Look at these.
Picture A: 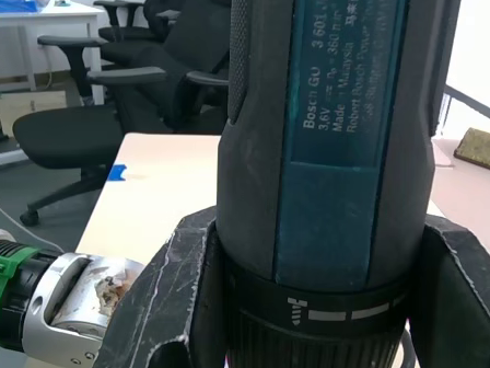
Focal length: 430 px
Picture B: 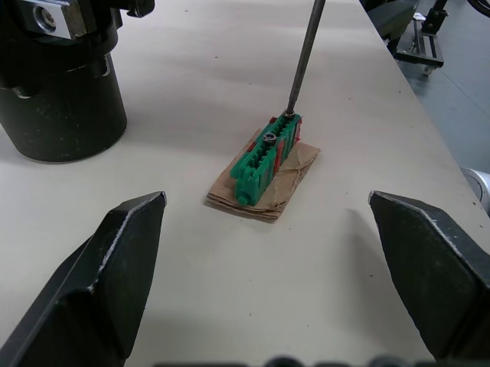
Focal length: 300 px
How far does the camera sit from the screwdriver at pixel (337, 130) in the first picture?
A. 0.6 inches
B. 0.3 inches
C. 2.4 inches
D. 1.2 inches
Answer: C
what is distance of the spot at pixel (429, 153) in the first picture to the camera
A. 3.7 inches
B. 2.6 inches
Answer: B
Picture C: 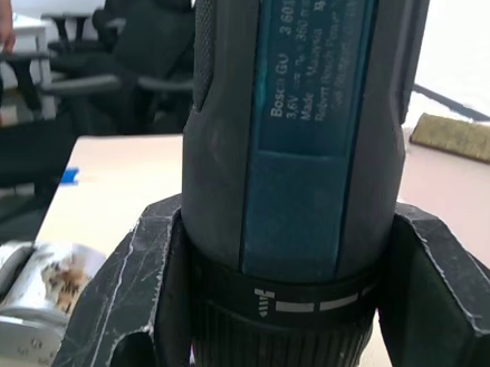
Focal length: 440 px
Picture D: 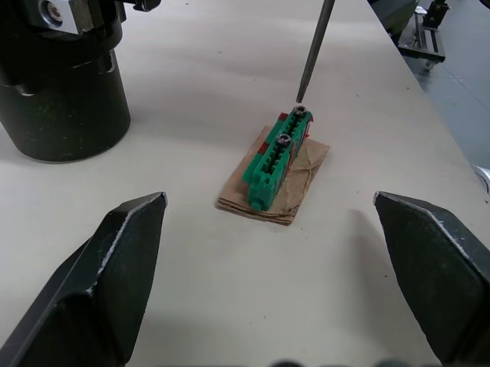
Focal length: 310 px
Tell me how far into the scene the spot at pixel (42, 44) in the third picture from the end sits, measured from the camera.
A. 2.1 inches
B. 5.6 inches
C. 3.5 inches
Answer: C
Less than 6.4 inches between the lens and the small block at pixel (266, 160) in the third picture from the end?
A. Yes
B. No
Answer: A
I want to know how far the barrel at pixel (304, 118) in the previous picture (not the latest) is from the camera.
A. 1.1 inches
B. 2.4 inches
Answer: B
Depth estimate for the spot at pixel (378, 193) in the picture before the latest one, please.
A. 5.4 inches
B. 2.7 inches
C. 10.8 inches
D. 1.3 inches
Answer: B
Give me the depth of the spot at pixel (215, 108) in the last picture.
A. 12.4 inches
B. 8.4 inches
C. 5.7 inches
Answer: C
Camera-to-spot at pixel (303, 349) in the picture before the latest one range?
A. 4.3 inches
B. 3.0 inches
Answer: B
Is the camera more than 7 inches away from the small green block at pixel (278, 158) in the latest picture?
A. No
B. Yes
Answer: A
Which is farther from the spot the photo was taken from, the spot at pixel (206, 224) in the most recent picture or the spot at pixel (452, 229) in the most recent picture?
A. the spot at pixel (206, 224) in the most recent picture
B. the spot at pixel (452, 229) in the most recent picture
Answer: A
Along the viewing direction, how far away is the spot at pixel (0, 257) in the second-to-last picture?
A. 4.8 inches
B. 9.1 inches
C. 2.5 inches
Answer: B
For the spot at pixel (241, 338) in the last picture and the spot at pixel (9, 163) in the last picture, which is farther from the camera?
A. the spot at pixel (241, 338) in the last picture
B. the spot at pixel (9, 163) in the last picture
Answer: B
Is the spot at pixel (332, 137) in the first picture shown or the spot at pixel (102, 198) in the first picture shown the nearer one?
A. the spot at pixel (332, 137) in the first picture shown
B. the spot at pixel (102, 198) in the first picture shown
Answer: A
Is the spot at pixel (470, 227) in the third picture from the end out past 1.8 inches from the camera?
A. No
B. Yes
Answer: B
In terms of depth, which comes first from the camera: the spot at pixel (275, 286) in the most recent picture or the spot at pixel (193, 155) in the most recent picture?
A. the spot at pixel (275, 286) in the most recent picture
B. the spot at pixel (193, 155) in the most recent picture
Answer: A
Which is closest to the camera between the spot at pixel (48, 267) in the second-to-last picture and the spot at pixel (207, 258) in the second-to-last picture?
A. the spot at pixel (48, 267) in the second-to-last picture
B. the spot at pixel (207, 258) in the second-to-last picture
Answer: B
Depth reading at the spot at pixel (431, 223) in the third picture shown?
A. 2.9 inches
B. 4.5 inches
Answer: A
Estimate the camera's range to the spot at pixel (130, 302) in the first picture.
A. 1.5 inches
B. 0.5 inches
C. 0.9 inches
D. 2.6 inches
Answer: D
